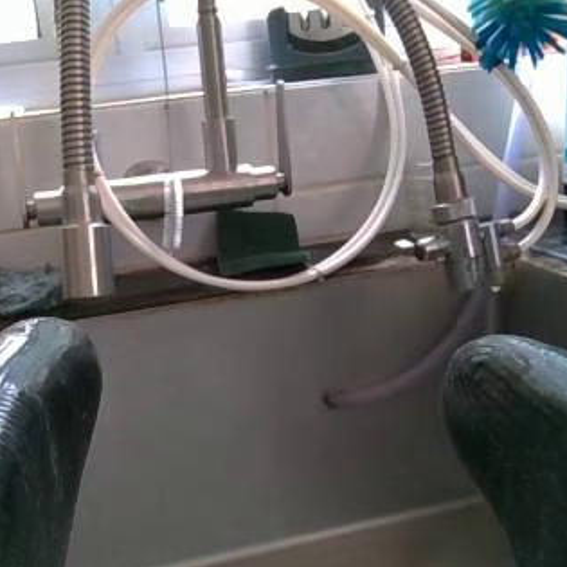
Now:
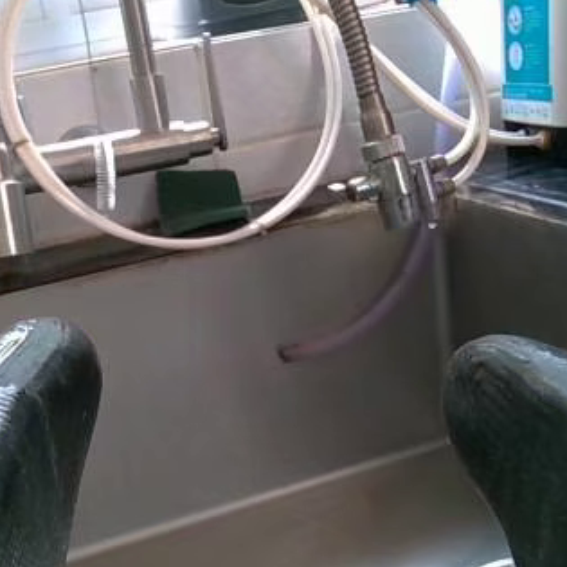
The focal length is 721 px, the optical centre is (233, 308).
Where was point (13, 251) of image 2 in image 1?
[95, 292]
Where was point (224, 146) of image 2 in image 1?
[288, 191]
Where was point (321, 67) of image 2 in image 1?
[386, 119]
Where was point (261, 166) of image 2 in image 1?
[320, 212]
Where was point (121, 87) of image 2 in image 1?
[192, 127]
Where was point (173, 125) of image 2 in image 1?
[241, 167]
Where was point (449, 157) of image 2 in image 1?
[516, 222]
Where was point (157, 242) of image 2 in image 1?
[215, 281]
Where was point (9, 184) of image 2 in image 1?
[97, 227]
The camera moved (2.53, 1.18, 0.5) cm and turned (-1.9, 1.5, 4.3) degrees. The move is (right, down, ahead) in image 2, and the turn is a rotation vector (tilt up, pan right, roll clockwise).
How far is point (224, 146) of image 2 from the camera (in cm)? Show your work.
In image 1: (288, 191)
Lens distortion: small
Corrected for the turn = (288, 191) rotated by (1.9, -1.5, -4.3) degrees = (259, 163)
Shift in x = 259 - 224 = 35 px
Pixels from centre = 259 - 233 = 26 px
Depth = (focal length · move right - pixels from centre · move ahead) / shift = (721 · 2.53 - 26 · 0.5) / 35 = (1824.13 - 13) / 35 = 1811.13 / 35 = 51.7 cm
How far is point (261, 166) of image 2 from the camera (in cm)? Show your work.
In image 1: (320, 212)
Lens distortion: small
Corrected for the turn = (320, 212) rotated by (1.9, -1.5, -4.3) degrees = (293, 182)
Shift in x = 293 - 261 = 32 px
Pixels from centre = 293 - 233 = 60 px
Depth = (focal length · move right - pixels from centre · move ahead) / shift = (721 · 2.53 - 60 · 0.5) / 32 = (1824.13 - 30) / 32 = 1794.13 / 32 = 56.1 cm
